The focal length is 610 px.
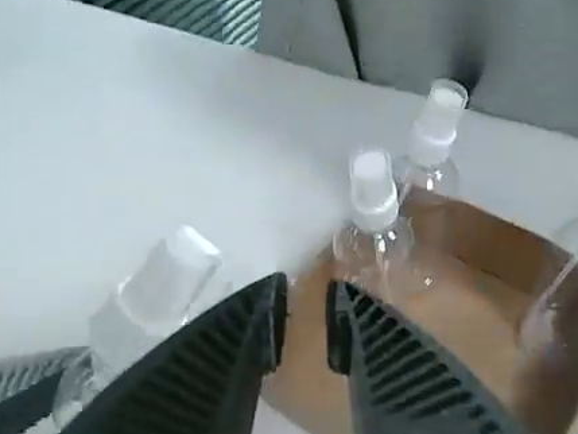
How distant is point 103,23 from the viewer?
2.041 ft

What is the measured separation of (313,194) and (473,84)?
6.70 inches

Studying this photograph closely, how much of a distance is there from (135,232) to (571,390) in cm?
29.2

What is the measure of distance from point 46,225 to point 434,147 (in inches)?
11.03

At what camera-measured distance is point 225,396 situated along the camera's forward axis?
0.317 feet

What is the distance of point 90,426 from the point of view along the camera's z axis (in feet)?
0.290

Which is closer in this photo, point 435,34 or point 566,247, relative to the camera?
point 566,247

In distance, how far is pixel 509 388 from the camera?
0.338 metres

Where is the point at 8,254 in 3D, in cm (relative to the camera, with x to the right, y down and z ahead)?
(-18.6, 2.4, 42.3)

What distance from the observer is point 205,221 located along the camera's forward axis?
43.2 centimetres

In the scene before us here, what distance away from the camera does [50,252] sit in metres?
0.421

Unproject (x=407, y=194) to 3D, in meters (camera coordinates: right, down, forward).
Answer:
(0.067, -0.013, 0.341)

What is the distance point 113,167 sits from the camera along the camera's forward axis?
476 millimetres

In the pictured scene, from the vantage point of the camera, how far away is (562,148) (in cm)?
46.7

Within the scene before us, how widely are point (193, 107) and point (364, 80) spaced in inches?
6.09

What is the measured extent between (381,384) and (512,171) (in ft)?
1.297

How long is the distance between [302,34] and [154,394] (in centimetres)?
49.4

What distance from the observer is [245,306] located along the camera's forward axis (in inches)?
4.77

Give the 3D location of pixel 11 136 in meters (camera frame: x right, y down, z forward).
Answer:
(-0.226, -0.066, 0.514)

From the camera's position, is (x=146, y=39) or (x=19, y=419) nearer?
(x=19, y=419)

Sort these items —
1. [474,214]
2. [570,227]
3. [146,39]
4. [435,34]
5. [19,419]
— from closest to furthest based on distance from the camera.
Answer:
[19,419]
[570,227]
[474,214]
[435,34]
[146,39]

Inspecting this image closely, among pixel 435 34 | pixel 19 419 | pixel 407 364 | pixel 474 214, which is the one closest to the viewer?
pixel 407 364

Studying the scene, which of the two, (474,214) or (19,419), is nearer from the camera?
(19,419)
